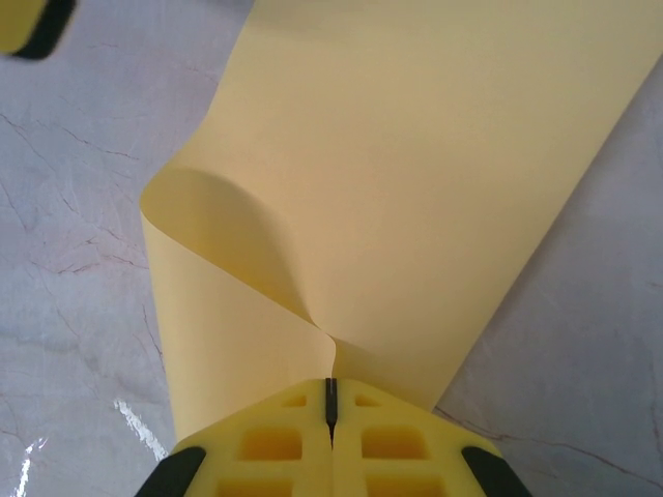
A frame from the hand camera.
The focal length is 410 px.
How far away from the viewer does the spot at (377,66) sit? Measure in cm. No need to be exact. 10 cm
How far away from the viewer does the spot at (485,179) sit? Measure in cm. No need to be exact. 8 cm
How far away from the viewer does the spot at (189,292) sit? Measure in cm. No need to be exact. 11 cm
